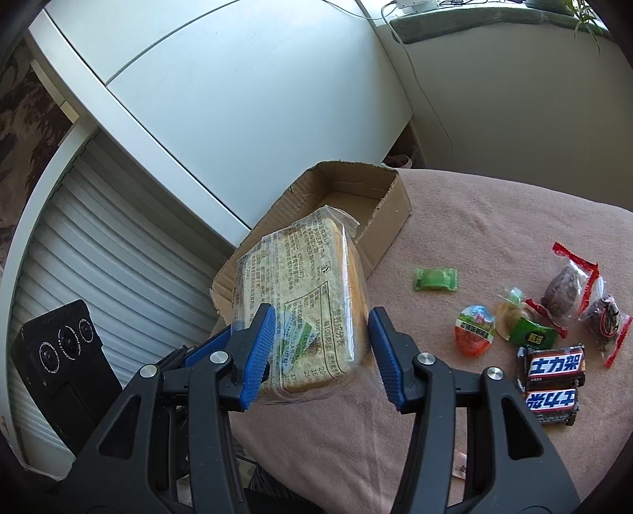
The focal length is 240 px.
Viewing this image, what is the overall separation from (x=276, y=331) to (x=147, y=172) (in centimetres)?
29.5

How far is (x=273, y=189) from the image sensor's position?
0.418 metres

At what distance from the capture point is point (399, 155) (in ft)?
2.502

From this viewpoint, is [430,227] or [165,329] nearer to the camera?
[430,227]

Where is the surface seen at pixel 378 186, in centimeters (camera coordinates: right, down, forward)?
(8.2, -8.6, 31.6)

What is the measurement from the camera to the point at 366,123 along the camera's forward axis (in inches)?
21.09

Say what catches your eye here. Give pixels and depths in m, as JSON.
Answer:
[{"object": "jelly cup", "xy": [474, 331], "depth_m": 0.167}, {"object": "white cabinet", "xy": [237, 99], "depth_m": 0.322}, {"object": "pink cloth", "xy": [474, 221], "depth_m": 0.237}, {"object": "green candy", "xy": [436, 279], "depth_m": 0.226}, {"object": "bread bag", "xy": [308, 292], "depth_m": 0.124}]

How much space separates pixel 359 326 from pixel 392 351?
0.028m

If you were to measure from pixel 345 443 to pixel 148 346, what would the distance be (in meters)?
0.484

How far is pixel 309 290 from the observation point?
0.125 metres

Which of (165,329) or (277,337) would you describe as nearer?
(277,337)

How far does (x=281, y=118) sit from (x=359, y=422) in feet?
1.497

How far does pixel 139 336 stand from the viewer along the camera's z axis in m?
0.407

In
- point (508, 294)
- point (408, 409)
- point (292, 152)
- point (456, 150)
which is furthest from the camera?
point (456, 150)

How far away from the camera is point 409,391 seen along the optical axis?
6.4 cm

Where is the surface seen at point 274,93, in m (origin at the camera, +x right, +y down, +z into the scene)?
(-0.076, -0.273, 0.362)

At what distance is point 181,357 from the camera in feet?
0.469

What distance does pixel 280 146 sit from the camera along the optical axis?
0.403 metres
